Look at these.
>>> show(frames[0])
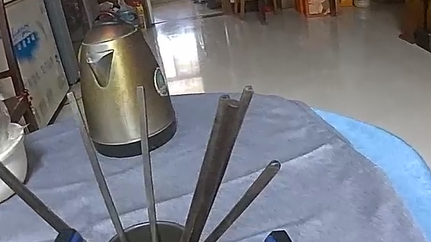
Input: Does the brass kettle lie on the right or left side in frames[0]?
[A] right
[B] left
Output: [B] left
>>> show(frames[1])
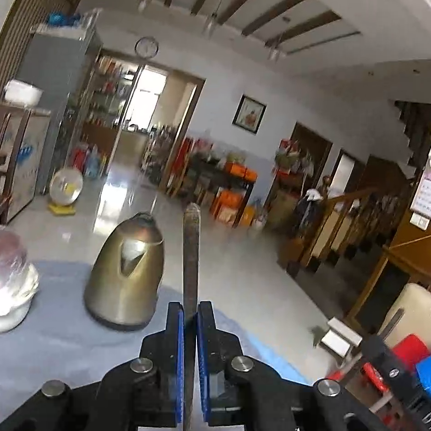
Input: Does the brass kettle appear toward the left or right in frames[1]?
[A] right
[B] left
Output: [B] left
